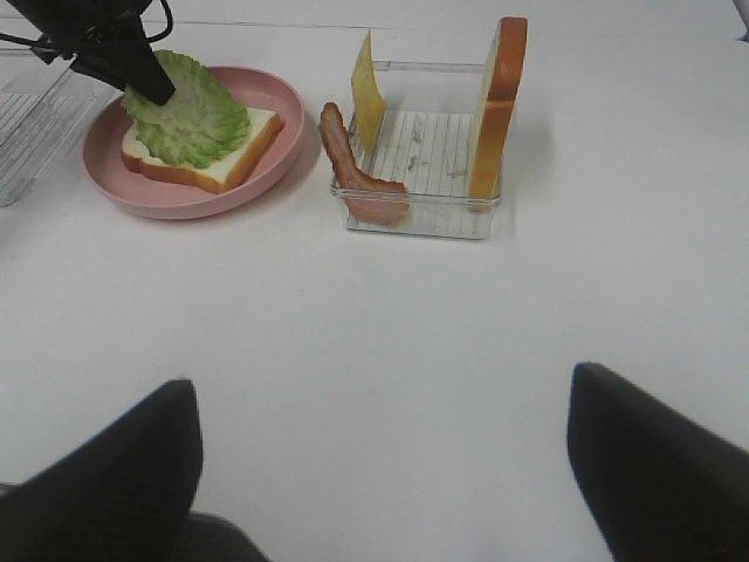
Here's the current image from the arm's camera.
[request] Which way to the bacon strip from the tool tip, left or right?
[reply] right
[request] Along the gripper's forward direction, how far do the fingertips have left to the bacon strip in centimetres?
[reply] 35 centimetres
